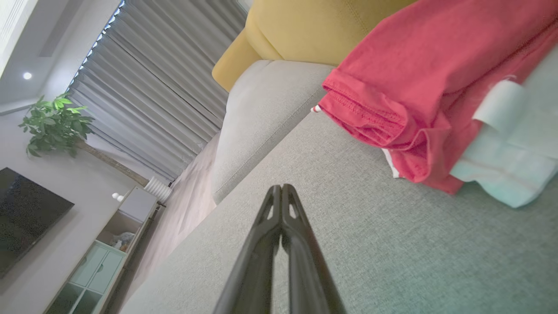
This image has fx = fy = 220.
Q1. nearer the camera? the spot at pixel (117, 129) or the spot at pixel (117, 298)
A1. spot at pixel (117, 298)

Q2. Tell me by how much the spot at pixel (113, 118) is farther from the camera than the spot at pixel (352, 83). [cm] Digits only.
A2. 312

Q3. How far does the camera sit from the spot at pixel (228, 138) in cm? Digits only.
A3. 82

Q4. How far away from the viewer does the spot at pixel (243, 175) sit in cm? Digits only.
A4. 63

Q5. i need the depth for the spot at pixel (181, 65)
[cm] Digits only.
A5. 313

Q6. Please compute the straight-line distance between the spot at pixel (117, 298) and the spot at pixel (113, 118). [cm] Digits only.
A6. 264

